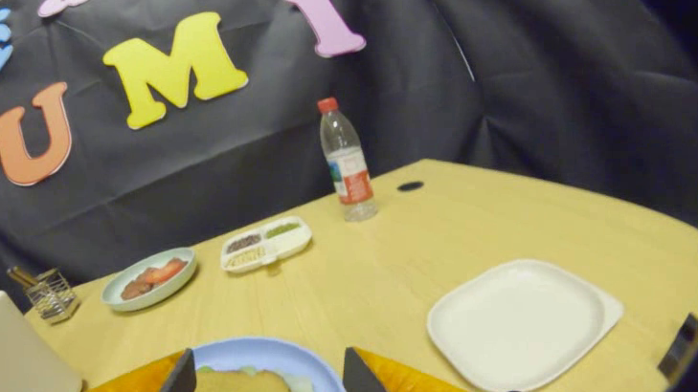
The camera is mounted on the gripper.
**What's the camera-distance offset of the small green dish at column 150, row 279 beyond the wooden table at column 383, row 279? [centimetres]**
about 11 centimetres

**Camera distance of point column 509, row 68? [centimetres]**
about 76 centimetres

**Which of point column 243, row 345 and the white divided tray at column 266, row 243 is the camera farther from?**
the white divided tray at column 266, row 243

